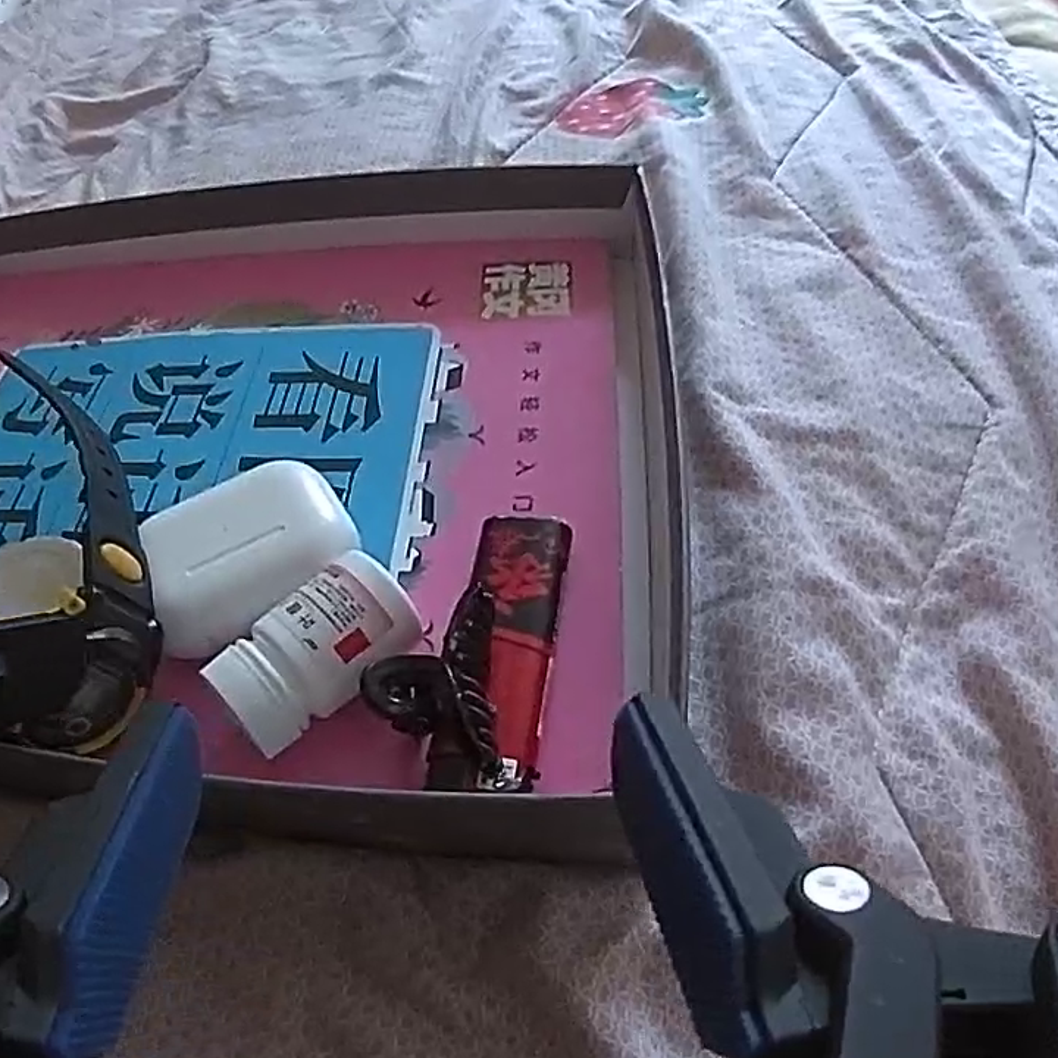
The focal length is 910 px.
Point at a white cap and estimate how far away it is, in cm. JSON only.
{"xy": [262, 703], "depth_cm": 18.4}
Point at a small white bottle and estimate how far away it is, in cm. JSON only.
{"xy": [351, 617], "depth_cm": 19.4}
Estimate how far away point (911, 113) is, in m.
0.372
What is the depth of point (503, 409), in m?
0.267
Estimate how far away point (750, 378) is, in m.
0.264
